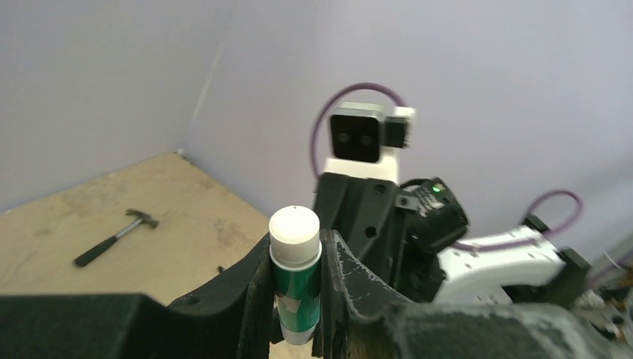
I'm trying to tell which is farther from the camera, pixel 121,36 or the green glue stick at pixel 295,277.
pixel 121,36
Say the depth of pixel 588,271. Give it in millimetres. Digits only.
397
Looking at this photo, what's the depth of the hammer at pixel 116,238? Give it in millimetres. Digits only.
598
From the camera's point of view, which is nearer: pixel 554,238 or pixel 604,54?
pixel 604,54
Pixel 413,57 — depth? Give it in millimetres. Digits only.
695
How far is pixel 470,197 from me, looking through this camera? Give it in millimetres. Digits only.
754
